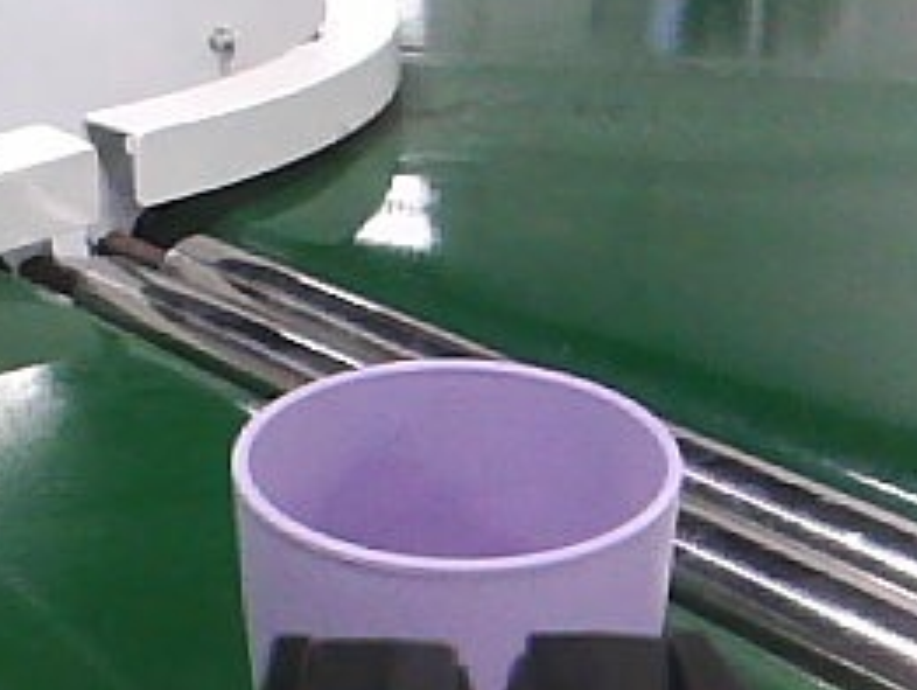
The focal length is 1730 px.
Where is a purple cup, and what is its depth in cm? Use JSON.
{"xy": [474, 506], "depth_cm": 33.6}
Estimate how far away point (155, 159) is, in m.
0.682
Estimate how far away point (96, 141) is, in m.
0.676
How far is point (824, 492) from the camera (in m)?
0.498
